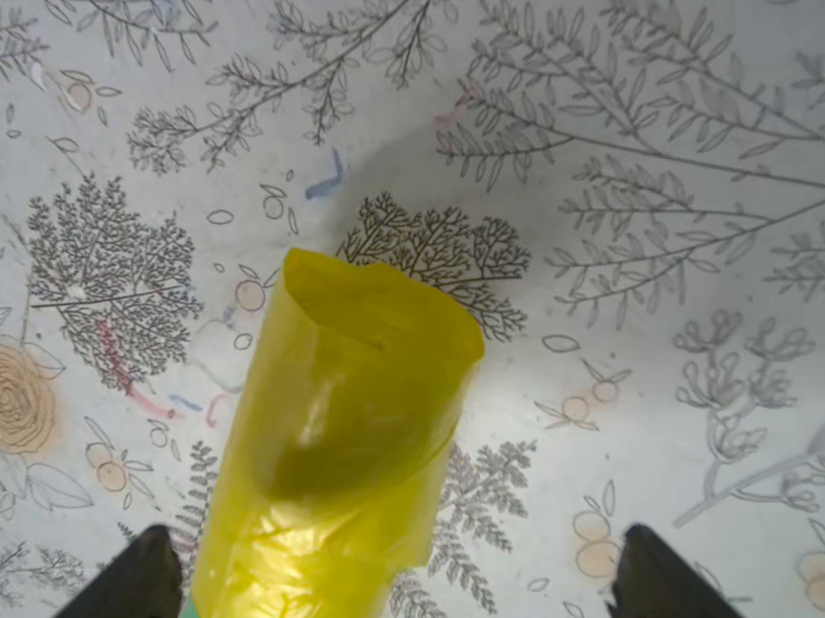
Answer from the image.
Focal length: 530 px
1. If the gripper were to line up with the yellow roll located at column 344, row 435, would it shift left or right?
left
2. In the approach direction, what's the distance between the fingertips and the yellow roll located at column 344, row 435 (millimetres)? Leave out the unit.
14
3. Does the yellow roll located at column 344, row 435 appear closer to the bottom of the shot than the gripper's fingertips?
no
